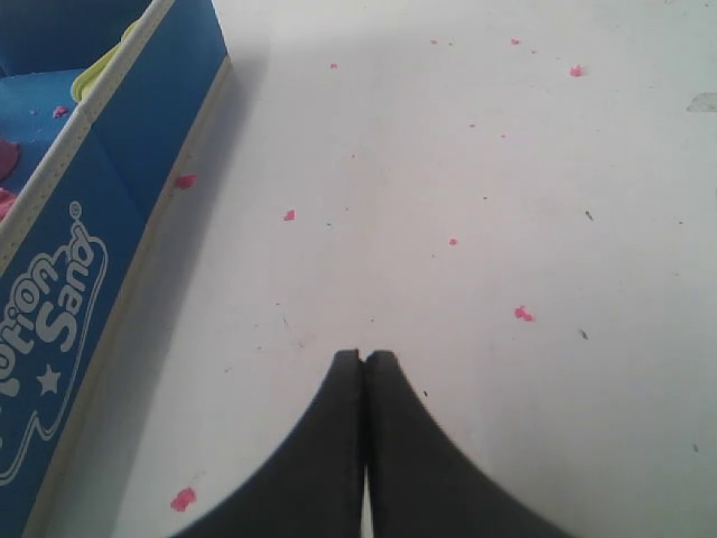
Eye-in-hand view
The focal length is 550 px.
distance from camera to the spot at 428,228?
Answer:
Approximately 31.6 cm
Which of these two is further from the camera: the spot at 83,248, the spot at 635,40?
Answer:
The spot at 635,40
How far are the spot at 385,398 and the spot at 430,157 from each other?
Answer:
Approximately 28.1 cm
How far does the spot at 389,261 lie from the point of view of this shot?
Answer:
Approximately 30.2 cm
